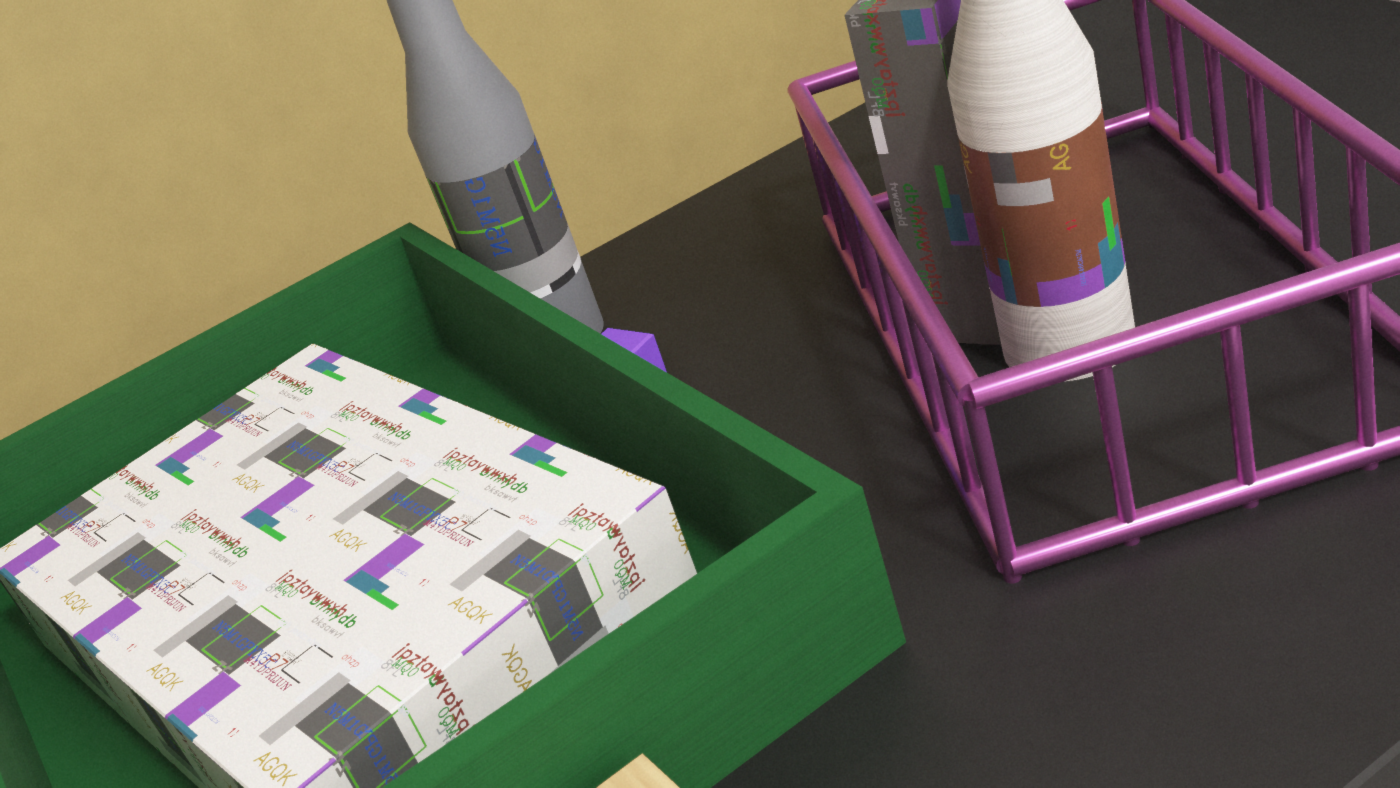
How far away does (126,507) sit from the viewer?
698 millimetres

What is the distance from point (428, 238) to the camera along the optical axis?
0.815 m

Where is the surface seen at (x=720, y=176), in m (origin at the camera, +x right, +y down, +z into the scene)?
(0.018, -0.189, 1.324)

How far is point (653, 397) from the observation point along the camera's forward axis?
62.5cm

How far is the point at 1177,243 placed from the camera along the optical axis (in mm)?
744

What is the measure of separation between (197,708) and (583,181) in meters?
0.761

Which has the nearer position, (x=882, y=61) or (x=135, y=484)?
(x=882, y=61)

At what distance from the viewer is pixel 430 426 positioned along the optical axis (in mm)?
681

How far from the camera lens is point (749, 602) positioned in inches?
20.39

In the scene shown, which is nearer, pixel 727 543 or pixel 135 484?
pixel 727 543

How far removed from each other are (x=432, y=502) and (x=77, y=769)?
0.190 metres

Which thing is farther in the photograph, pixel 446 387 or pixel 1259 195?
pixel 446 387

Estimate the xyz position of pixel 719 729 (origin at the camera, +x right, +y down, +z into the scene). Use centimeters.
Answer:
(0.7, 11.7, 53.0)

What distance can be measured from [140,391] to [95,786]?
0.224 m

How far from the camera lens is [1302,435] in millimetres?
602

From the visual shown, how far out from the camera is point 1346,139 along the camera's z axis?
606mm

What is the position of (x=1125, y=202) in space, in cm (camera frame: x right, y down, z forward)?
(22.1, -10.0, 79.0)

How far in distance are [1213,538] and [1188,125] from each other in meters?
0.308

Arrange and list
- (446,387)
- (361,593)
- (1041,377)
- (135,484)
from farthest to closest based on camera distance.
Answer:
(446,387) > (135,484) > (361,593) > (1041,377)

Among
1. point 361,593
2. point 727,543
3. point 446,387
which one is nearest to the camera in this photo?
point 361,593

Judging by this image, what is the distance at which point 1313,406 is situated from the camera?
615mm

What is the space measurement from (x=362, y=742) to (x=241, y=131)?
690 mm

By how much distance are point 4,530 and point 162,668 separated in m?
0.229
